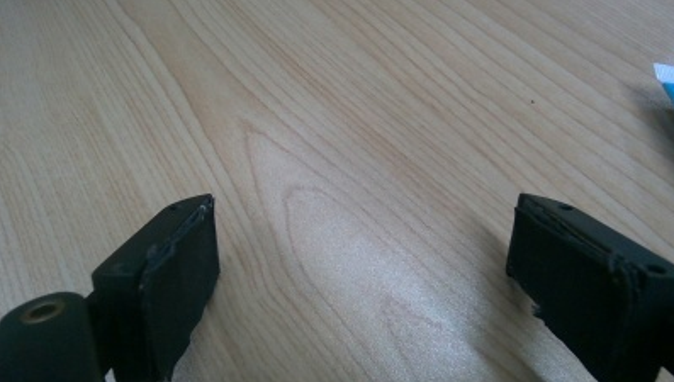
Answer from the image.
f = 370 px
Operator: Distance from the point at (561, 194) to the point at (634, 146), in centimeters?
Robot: ~3.4 centimeters.
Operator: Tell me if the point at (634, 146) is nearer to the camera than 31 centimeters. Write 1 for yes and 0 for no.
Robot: 1
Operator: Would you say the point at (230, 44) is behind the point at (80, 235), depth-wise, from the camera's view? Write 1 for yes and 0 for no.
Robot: 1
